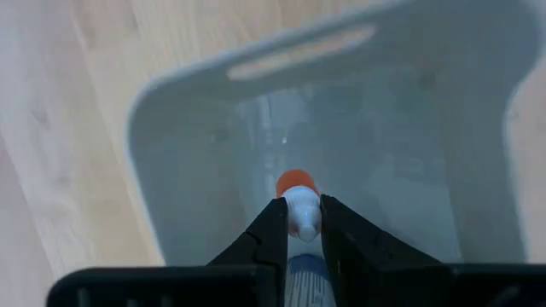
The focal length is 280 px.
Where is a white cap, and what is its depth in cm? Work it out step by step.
Position in the image: (302, 197)
Edge pixels: (298, 186), (309, 241)
Size in the image = √((309 - 298)² + (241 - 186)²) = 56 px
Real size ≈ 2.0 cm
Depth = focal length × real size / size in the image = 280 × 2.0 / 56 = 10.0 cm
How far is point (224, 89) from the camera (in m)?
0.175
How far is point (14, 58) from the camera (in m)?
0.215
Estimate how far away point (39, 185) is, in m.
0.227
